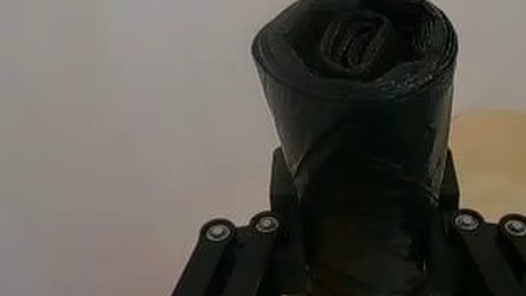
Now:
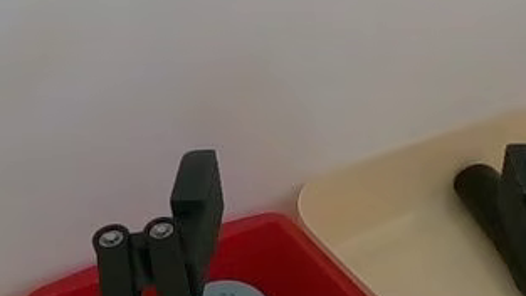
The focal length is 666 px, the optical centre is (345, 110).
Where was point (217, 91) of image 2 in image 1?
[96, 197]
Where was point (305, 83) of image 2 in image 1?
[204, 157]
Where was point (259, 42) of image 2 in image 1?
[136, 130]
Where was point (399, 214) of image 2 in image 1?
hidden
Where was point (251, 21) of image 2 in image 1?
[119, 108]
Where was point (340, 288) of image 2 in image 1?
out of view
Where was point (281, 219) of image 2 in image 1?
out of view
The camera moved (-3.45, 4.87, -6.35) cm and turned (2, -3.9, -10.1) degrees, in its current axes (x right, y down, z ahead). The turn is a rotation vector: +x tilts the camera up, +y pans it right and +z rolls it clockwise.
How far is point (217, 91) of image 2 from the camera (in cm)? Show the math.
In image 1: (96, 197)
Lens distortion: small
Corrected for the turn = (96, 197) rotated by (-2, 3.9, 10.1) degrees = (132, 178)
Parallax in y = 178 − 91 = 87 px
Pixels from centre = 178 − 110 = 68 px
Depth = (focal length × move down − pixels from centre × move ahead) / parallax = (666 × 4.87 − 68 × (-6.35)) / 87 = (3243.42 − (-431.8)) / 87 = 3675.22 / 87 = 42.2 cm
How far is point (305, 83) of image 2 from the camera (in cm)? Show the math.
In image 1: (204, 157)
Lens distortion: small
Corrected for the turn = (204, 157) rotated by (-2, 3.9, 10.1) degrees = (242, 158)
Parallax in y = 158 − 83 = 75 px
Pixels from centre = 158 − 110 = 48 px
Depth = (focal length × move down − pixels from centre × move ahead) / parallax = (666 × 4.87 − 48 × (-6.35)) / 75 = (3243.42 − (-304.8)) / 75 = 3548.22 / 75 = 47.3 cm
